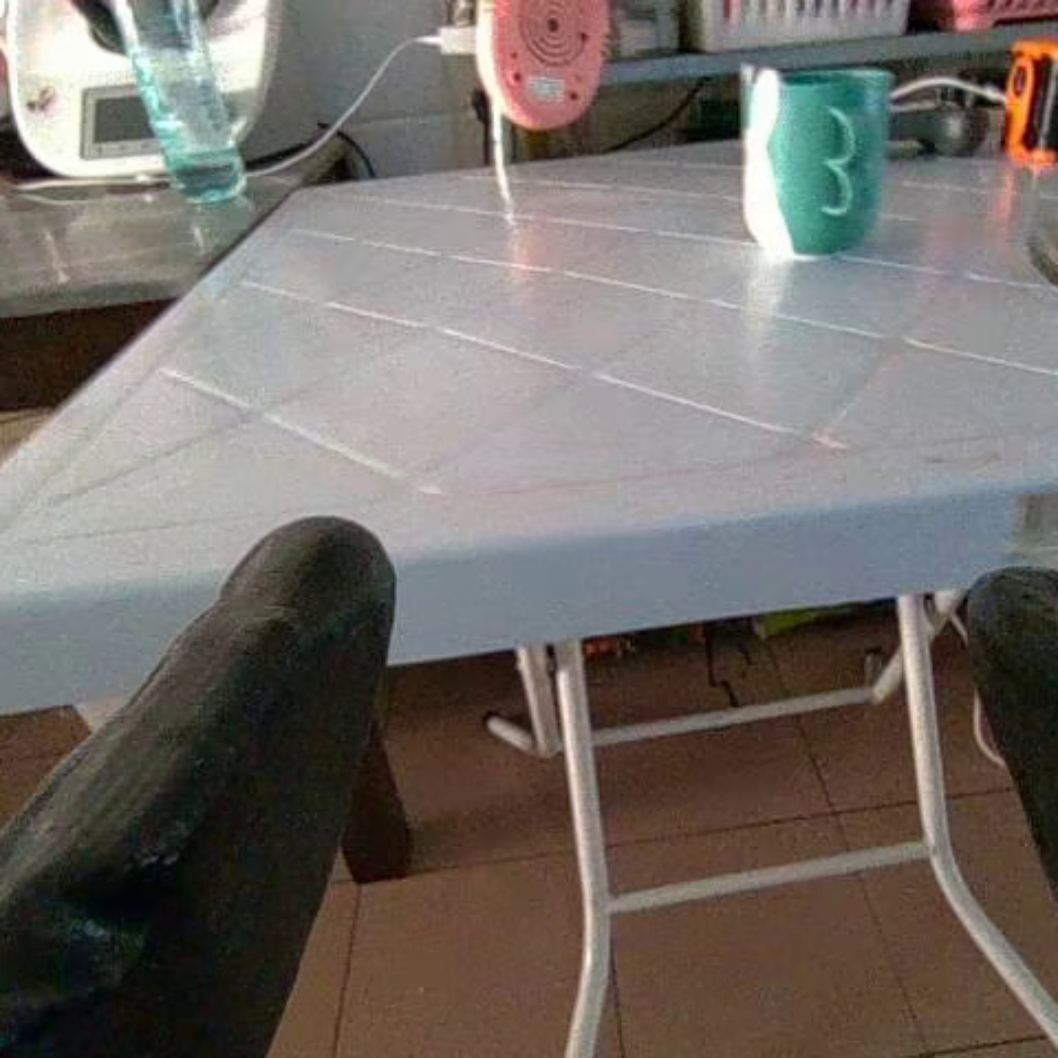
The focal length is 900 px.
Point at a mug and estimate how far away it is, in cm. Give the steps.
Pixel: (810, 126)
Edges: (747, 160), (883, 162)
Apparent span = √((883 - 747)² + (162 - 160)²) = 136 px
True span ≈ 7.5 cm
Depth = focal length · true span / apparent span = 900 · 7.5 / 136 = 49.6 cm
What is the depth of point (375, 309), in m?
0.502
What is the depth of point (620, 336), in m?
0.428
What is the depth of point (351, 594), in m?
0.089
